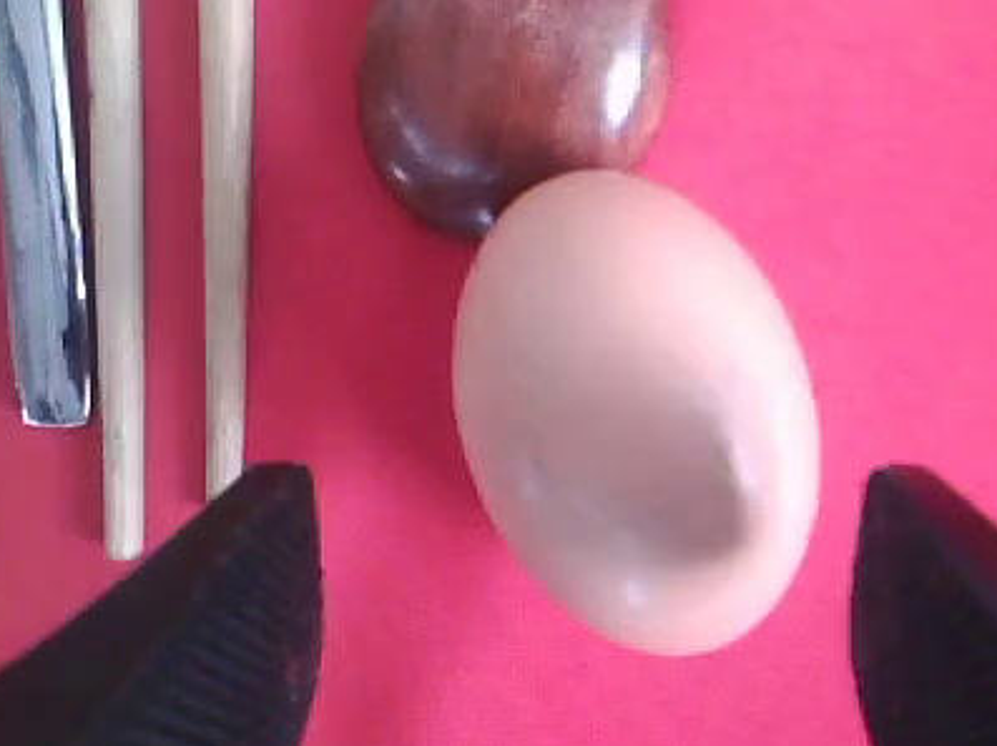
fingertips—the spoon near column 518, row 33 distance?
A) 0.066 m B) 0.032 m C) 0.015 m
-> A
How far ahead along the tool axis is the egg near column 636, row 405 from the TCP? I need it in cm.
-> 1.6 cm
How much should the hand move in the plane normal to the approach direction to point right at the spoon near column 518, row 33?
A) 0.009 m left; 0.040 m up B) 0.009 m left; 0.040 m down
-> A
